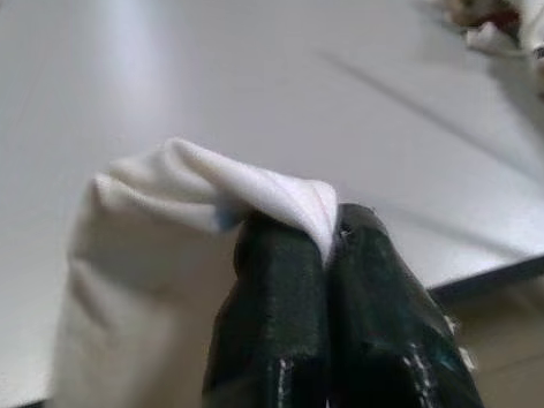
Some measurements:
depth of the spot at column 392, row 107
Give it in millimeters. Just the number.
306

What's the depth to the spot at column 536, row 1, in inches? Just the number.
13.8

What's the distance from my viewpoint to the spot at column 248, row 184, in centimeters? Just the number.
8.0

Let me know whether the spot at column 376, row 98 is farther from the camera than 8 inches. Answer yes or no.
Yes

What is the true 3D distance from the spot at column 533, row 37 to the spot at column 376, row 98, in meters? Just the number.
0.131

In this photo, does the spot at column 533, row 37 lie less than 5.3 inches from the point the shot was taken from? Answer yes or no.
No

